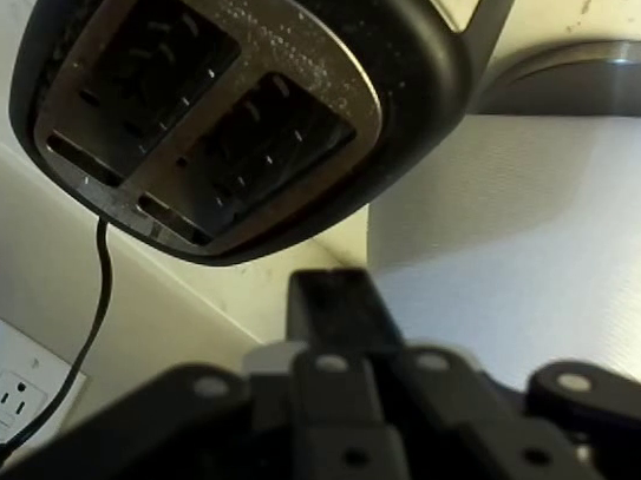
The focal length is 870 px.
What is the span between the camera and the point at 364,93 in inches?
11.91

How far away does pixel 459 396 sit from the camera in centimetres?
12.3

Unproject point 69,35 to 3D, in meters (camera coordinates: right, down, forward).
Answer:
(-0.100, -0.081, 0.334)

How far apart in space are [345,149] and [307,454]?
0.241 meters

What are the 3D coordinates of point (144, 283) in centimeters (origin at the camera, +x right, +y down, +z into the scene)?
(-13.5, 3.4, 65.1)

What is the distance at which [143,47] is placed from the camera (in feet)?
1.102

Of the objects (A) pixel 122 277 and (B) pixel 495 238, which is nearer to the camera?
(B) pixel 495 238

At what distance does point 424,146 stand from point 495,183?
0.199 meters

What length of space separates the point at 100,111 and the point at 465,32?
162 millimetres

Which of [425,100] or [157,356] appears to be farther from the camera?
[157,356]

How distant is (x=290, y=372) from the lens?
0.422 ft

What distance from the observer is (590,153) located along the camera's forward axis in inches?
19.40

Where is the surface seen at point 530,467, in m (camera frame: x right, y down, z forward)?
(0.023, 0.025, 0.100)

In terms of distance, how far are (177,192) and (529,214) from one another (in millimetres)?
198

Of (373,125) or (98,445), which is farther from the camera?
(373,125)

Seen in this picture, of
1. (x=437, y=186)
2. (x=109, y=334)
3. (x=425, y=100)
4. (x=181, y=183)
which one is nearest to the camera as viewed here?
(x=425, y=100)

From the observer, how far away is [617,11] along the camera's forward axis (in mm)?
463

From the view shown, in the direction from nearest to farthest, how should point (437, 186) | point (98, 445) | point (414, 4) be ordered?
point (98, 445), point (414, 4), point (437, 186)

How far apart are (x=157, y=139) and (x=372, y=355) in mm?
268

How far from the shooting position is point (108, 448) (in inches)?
4.07

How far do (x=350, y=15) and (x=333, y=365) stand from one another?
177 millimetres

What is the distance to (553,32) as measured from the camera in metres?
0.485

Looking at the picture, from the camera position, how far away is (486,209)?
51.3cm
